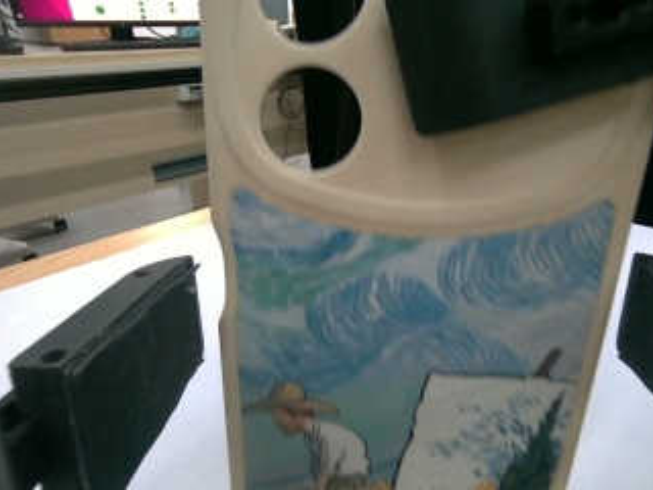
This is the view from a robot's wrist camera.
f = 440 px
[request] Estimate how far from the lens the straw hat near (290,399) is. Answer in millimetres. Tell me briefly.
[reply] Approximately 79 mm.
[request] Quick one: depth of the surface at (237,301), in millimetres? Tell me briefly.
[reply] Looks like 75 mm.
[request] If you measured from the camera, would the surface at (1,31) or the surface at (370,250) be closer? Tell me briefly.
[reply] It looks like the surface at (370,250) is nearer.
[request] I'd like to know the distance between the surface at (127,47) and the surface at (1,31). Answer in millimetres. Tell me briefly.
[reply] They're about 402 mm apart.
